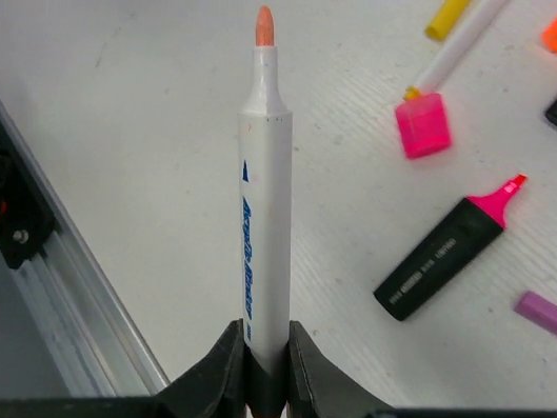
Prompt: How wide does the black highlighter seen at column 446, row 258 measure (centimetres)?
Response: Just about 2.5 cm.

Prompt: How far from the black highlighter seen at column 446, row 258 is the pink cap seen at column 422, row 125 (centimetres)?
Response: approx 7.6 cm

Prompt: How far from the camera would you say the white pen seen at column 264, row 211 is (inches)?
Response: 3.7 in or so.

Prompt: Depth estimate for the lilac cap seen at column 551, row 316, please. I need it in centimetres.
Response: 20.1 cm.

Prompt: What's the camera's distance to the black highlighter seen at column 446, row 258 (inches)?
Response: 8.7 in or so.

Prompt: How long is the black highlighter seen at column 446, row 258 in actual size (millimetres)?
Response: Approximately 98 mm.

